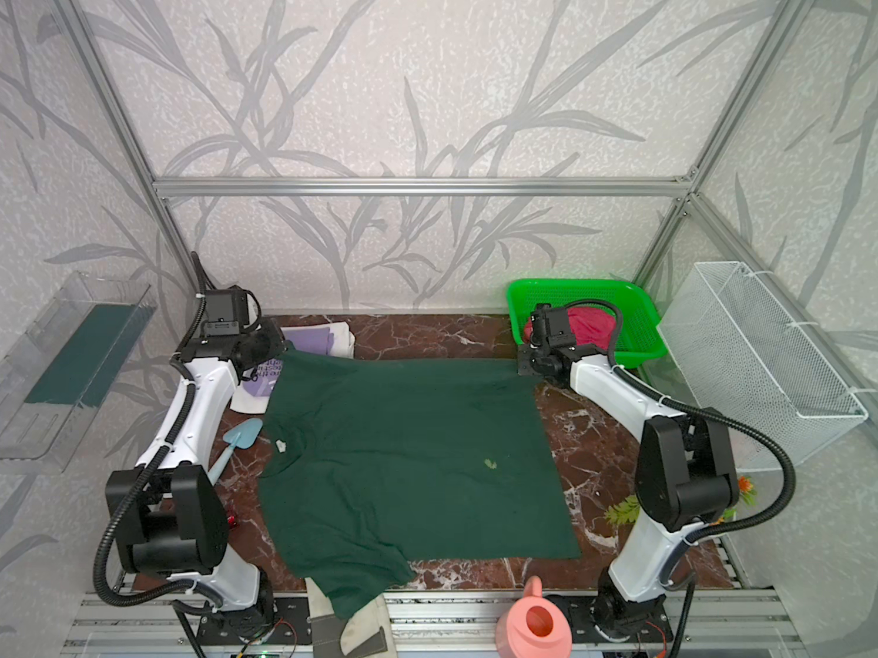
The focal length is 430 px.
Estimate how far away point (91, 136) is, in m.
0.809
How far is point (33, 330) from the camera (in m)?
0.676
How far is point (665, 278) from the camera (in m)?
1.109
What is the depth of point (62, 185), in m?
0.738
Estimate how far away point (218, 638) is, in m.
0.728
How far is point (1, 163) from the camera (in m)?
0.627
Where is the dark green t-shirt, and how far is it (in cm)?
(354, 497), 89.1 cm
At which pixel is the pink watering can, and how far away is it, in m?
(534, 633), 0.637 m
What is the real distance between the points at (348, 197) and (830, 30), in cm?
88.4
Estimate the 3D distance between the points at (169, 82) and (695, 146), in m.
1.075
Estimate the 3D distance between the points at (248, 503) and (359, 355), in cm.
44.9
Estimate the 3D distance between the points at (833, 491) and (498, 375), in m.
0.592
